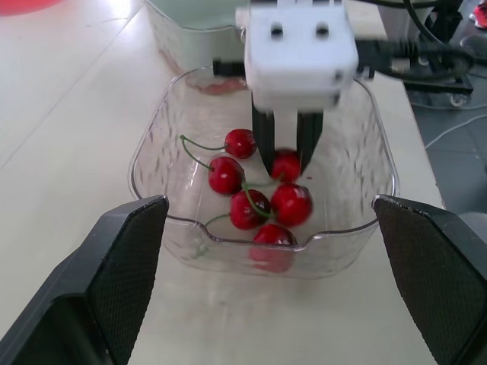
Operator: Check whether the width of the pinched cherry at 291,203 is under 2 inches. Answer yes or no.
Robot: yes
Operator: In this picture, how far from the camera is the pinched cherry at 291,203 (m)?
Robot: 0.205
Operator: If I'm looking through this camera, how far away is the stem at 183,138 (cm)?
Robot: 27.1
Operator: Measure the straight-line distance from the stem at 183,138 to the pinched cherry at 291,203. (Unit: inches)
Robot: 4.8
